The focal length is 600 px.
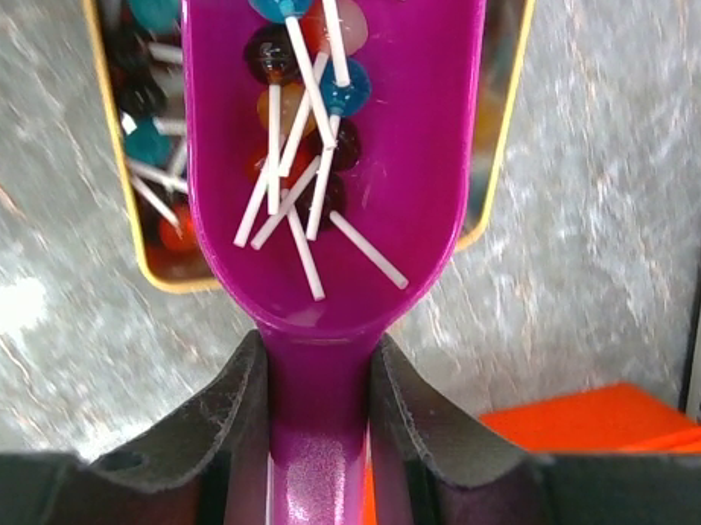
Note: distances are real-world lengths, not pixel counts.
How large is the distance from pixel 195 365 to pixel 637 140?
241 mm

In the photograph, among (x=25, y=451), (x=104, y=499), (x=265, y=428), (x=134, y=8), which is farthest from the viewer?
(x=25, y=451)

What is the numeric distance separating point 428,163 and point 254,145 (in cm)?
3.5

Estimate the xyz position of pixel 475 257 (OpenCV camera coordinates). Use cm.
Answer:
(5.9, -0.2, 28.5)

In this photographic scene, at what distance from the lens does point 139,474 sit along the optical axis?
0.07 meters

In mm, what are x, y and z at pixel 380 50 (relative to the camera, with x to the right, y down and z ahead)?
(6, -42, 119)

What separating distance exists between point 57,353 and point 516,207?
8.27 inches

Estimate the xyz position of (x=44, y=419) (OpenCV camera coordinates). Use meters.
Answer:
(-0.119, 0.061, 0.227)

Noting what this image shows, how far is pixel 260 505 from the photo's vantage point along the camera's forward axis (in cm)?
10.4

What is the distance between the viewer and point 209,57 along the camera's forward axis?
0.11 meters

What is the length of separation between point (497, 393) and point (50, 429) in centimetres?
21.5

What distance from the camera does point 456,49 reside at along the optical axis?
112mm

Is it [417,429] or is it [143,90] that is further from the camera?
[143,90]

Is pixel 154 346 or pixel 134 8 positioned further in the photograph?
pixel 154 346

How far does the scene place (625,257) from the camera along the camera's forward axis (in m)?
0.33

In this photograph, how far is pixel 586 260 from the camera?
1.029 ft

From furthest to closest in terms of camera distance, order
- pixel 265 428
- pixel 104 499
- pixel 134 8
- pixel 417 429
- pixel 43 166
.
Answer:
pixel 43 166 > pixel 134 8 > pixel 265 428 > pixel 417 429 > pixel 104 499

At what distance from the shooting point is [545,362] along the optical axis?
0.32 metres

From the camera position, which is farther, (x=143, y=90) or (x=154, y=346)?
(x=154, y=346)

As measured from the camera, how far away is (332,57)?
113mm

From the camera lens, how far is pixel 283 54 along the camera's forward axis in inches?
4.55

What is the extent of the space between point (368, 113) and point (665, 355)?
0.32m

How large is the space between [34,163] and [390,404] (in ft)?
0.54
